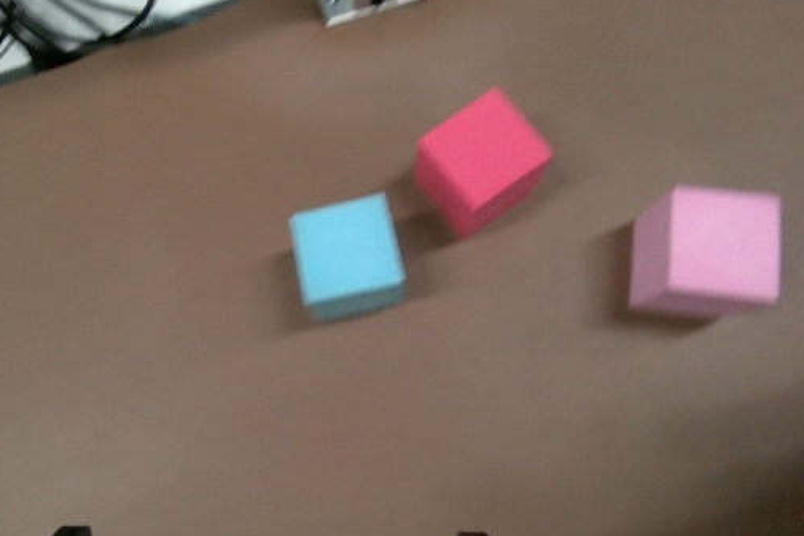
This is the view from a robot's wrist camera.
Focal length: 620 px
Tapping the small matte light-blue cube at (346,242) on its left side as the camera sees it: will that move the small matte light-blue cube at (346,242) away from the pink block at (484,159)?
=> no
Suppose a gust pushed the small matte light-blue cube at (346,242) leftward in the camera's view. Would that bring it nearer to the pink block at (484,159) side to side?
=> no
